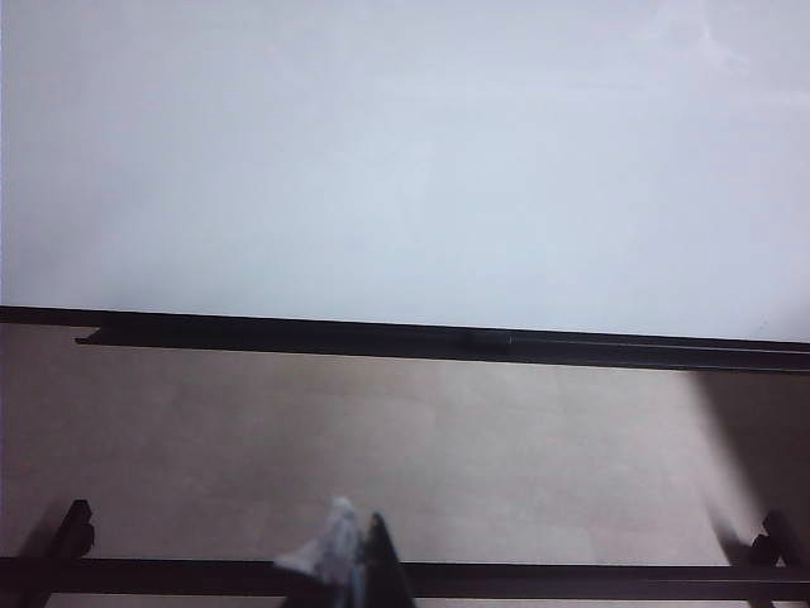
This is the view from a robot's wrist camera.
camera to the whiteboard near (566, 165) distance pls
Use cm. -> 39.6 cm.
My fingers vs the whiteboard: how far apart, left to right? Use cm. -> 11.0 cm right.
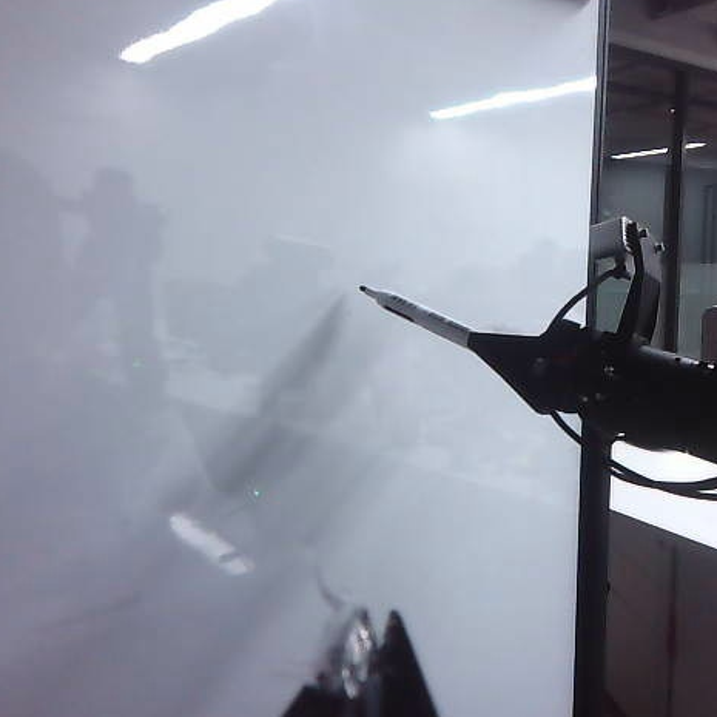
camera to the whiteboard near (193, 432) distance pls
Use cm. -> 48.3 cm.
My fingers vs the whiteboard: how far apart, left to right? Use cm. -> 16.5 cm left.
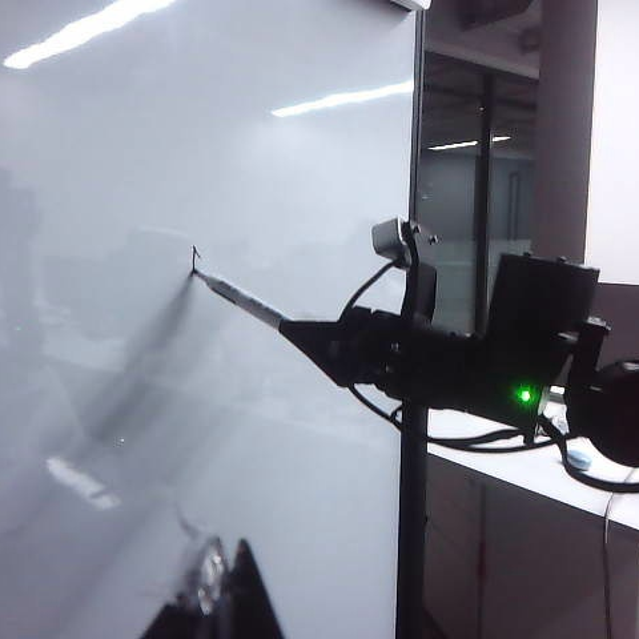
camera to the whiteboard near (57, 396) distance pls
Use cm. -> 47.7 cm.
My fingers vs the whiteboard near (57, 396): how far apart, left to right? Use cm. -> 17.2 cm left.
